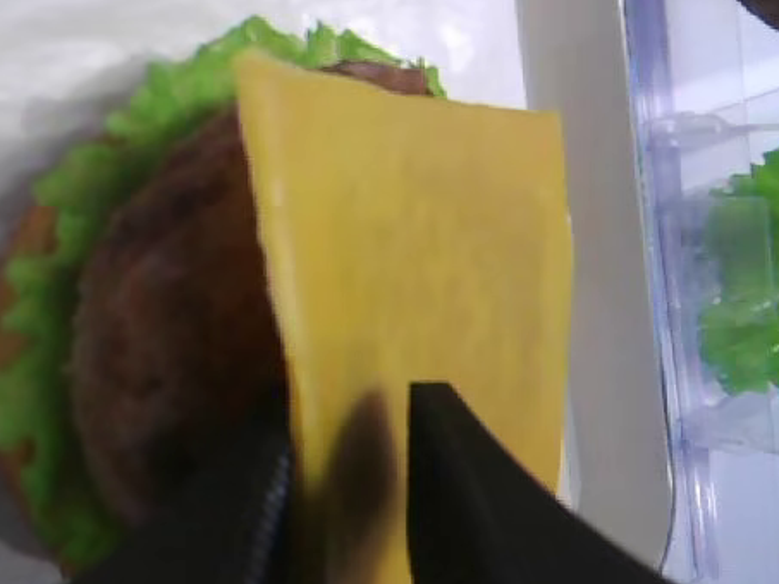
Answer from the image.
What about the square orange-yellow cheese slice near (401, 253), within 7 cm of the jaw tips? yes
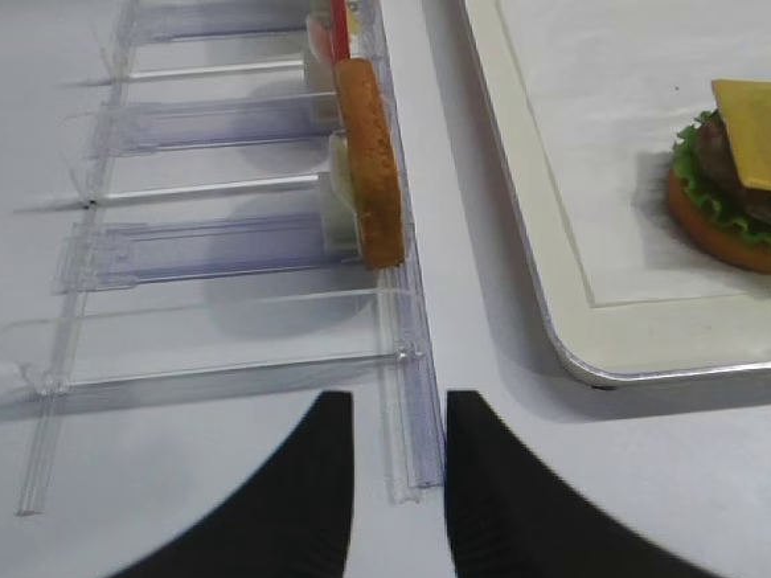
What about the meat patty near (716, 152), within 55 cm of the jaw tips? yes
